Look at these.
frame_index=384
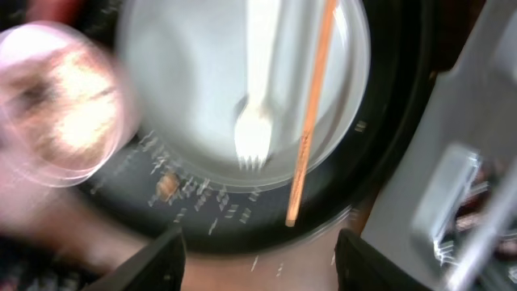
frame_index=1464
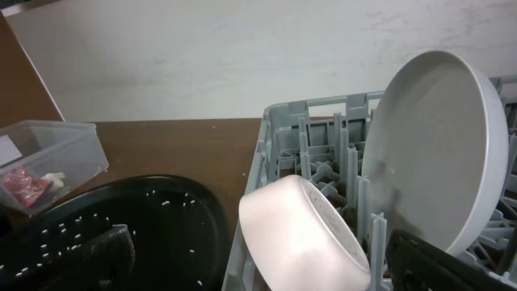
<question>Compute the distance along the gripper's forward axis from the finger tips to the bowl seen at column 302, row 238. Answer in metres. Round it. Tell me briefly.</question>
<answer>The bowl seen at column 302, row 238 is 0.06 m ahead.</answer>
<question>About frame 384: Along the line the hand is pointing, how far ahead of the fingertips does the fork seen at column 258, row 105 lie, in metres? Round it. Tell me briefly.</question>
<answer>It's 0.13 m.</answer>
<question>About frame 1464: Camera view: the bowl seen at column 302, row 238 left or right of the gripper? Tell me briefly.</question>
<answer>Confirmed: right.</answer>
